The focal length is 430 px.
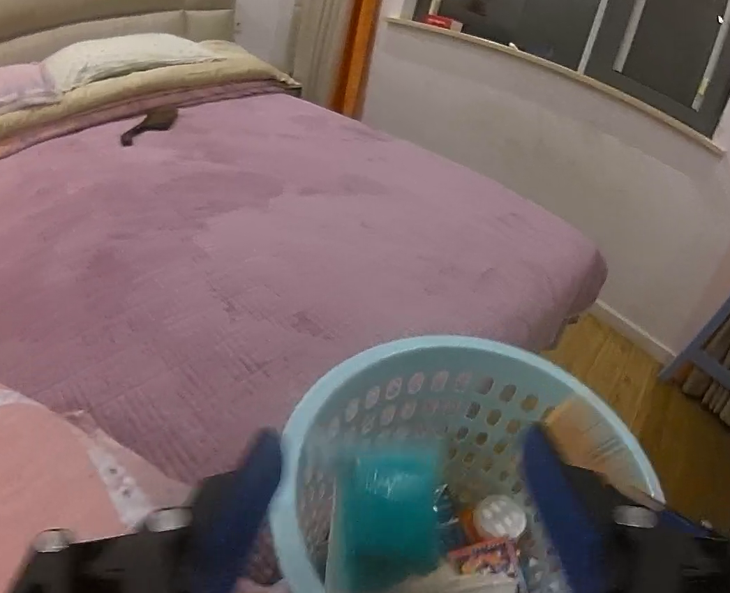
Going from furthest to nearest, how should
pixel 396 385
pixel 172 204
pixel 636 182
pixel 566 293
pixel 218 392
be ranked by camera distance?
pixel 636 182 → pixel 566 293 → pixel 172 204 → pixel 218 392 → pixel 396 385

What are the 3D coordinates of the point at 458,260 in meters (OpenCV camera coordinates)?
(0.170, -0.067, 0.771)

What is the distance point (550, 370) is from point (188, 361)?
39.2 centimetres

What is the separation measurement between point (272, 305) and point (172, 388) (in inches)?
7.39

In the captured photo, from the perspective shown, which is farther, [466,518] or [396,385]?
[466,518]

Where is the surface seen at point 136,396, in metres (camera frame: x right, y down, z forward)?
(-0.257, 0.106, 0.422)

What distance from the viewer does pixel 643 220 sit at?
4.650 ft

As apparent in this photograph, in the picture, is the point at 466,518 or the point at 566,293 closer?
the point at 466,518

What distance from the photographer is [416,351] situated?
308 mm

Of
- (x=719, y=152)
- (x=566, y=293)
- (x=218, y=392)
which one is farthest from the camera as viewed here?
(x=719, y=152)

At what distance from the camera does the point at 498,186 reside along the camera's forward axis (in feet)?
3.779

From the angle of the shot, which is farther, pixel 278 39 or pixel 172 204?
pixel 278 39

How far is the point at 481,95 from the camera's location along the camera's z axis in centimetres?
170.4

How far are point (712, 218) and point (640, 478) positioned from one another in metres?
1.520

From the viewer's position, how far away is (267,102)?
4.802 ft

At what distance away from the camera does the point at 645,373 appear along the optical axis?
1.448 metres

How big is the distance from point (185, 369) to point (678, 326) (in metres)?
1.784

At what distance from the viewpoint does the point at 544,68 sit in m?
1.471

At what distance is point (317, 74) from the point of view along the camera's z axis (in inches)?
82.97

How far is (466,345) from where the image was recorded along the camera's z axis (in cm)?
31.8

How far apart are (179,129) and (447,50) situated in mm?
1265

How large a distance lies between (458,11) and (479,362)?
2010 millimetres

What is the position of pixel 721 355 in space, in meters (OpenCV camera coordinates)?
(1.389, 0.208, 1.247)
